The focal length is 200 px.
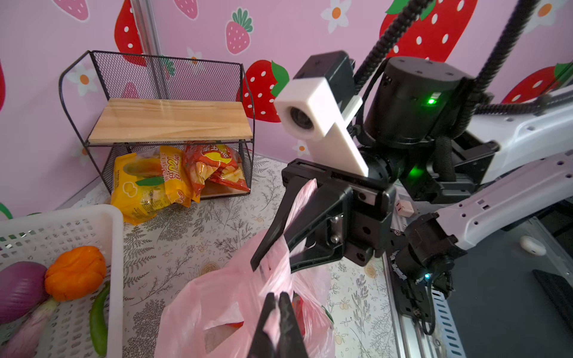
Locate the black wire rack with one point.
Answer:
[167, 73]

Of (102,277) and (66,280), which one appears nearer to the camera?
(66,280)

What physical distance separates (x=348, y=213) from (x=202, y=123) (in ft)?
1.219

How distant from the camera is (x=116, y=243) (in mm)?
294

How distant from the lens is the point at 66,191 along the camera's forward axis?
0.451 m

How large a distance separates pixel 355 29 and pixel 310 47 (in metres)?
0.105

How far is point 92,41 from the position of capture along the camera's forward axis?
0.438m

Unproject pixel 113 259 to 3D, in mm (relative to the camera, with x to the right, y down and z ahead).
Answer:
(-229, 93, 279)

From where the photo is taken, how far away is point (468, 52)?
43.5 centimetres

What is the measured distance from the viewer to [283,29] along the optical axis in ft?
1.570

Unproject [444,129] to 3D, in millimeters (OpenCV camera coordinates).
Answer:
(154, -51, 185)

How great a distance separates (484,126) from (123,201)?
0.556 meters

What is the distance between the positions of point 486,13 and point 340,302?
603mm

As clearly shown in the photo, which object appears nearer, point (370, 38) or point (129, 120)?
point (129, 120)

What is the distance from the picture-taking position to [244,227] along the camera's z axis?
0.470m

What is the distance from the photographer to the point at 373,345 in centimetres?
35.6

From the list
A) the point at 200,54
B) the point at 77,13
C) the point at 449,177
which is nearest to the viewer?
the point at 449,177

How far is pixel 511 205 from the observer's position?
0.294m
